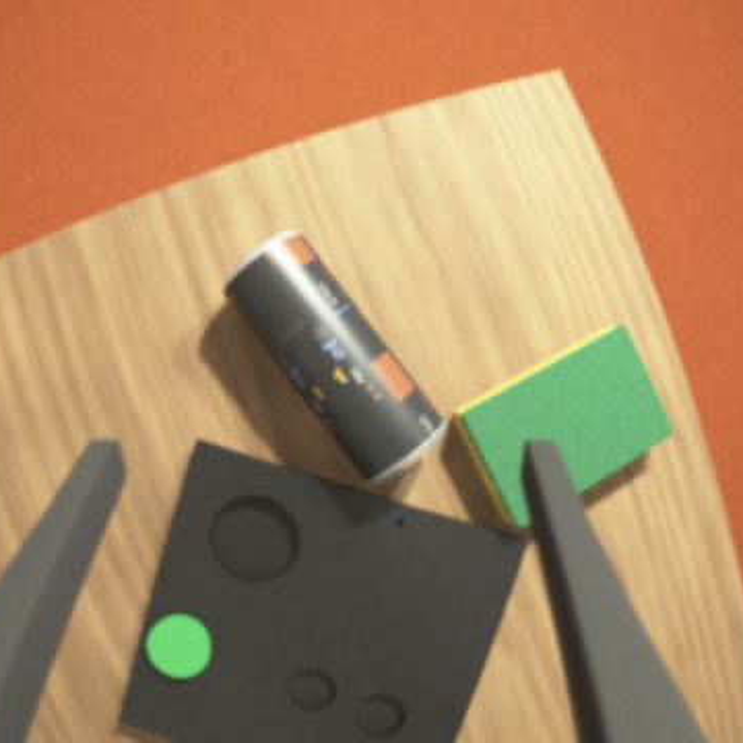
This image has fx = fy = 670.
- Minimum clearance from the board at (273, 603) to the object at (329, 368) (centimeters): 0.9
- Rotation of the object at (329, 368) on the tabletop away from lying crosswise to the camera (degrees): 52
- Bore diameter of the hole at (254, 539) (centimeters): 5.0
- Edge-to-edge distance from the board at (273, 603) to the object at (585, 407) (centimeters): 0.6
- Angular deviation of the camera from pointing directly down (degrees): 7
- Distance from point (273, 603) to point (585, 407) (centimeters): 20.7
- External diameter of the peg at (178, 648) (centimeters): 3.5
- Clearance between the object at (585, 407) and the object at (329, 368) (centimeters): 1.0
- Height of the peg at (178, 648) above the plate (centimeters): 0.7
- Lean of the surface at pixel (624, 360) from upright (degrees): 90
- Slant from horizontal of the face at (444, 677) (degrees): 0
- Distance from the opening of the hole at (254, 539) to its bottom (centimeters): 1.0
